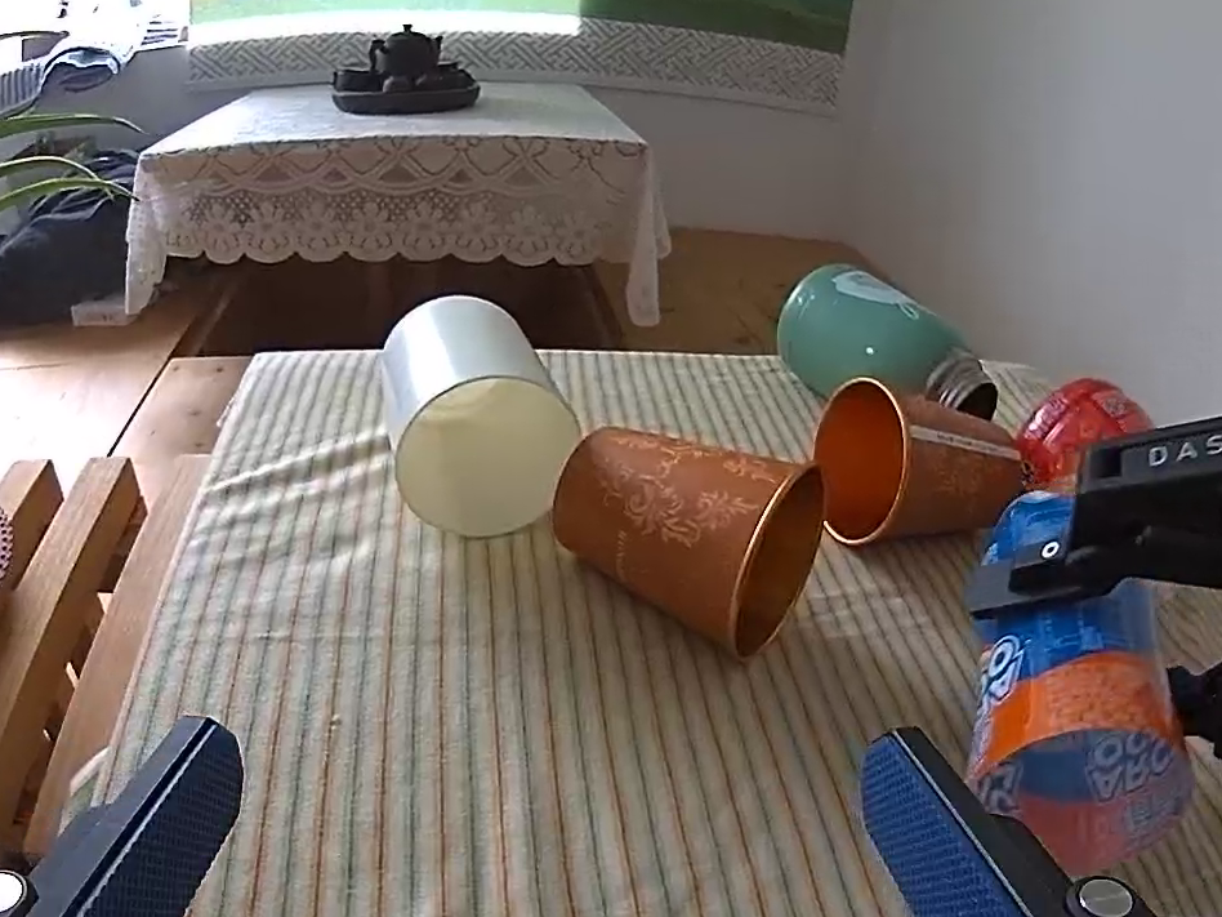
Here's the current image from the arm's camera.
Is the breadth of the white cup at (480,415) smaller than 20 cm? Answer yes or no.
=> Yes
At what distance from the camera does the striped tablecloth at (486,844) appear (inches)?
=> Approximately 8.4 in
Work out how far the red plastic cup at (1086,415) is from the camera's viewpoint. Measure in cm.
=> Approximately 31.0 cm
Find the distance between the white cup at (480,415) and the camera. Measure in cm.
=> Approximately 29.4 cm
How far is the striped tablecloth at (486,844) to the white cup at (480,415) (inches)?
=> Approximately 6.0 in
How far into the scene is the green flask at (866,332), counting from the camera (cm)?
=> Approximately 39.5 cm
